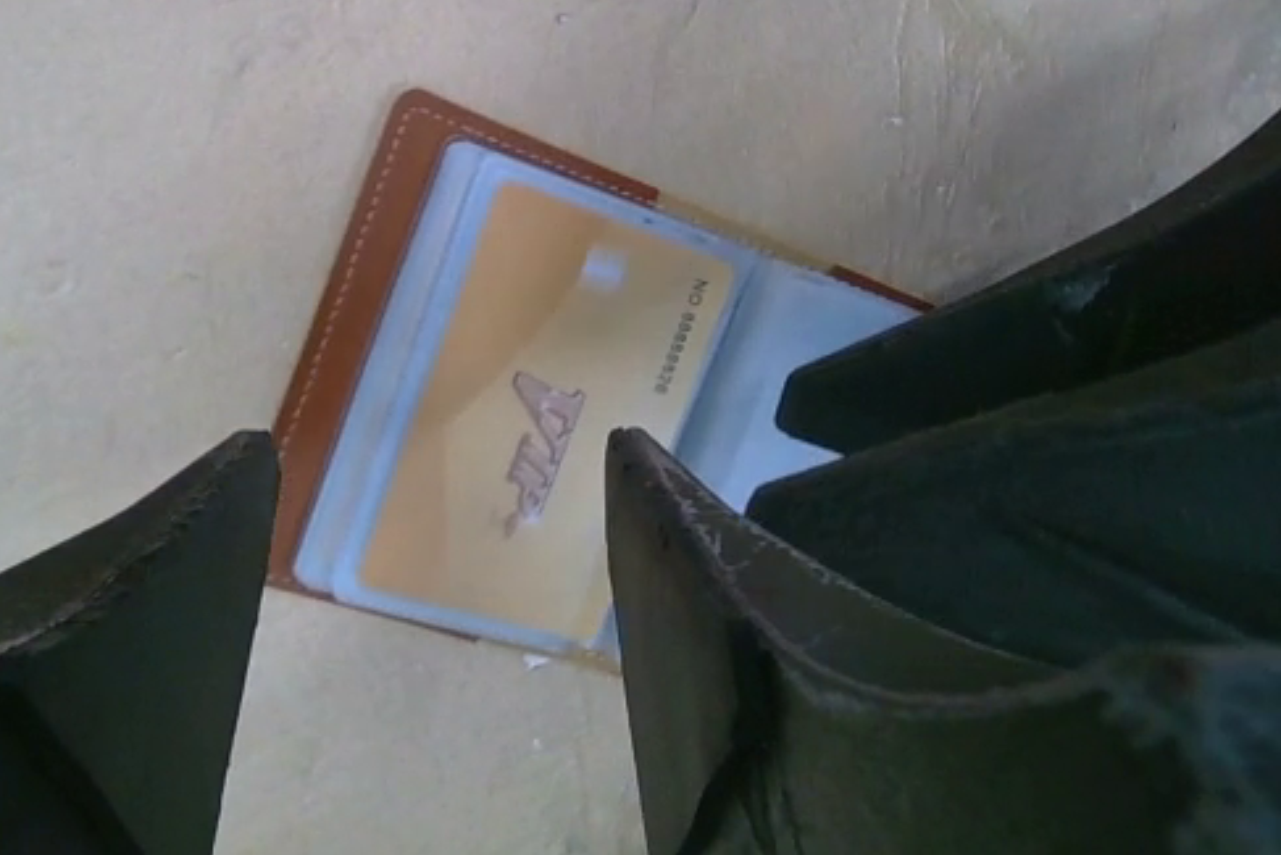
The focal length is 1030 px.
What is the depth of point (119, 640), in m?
0.081
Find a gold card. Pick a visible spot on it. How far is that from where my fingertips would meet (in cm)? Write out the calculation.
Where the fingertips would meet: pixel (437, 452), depth ≈ 14.8 cm
Gold card: pixel (548, 430), depth ≈ 20.9 cm
Ahead = object depth - fingertip depth = 20.9 - 14.8 = 6.1 cm
Right of the fingertips ≈ 1.9 cm
Down from the fingertips ≈ 0.6 cm
Distance = √(ahead² + right² + down²) = √(6.1² + 1.9² + 0.6²) = 6.4 cm
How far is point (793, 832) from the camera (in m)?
0.061
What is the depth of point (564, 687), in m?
0.233
